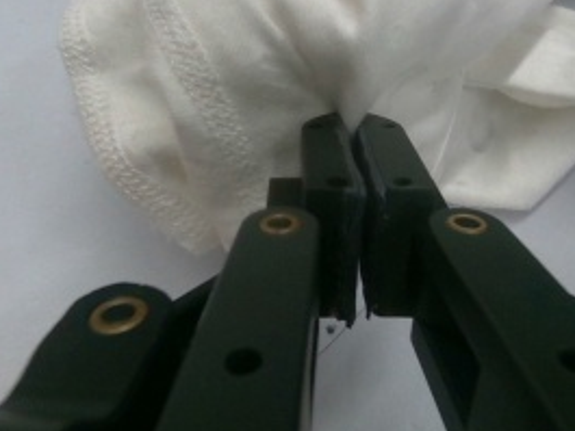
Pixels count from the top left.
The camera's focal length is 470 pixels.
1. Determine whether the spot at [233, 416] is positioned at a distance of less than 0.09 m from the camera.
yep
2. In terms of distance to the camera, which is greater: the spot at [222, 347] or the spot at [187, 243]?
the spot at [187, 243]
3. Depth to the spot at [157, 247], please. A rough figure will do.
0.13 m
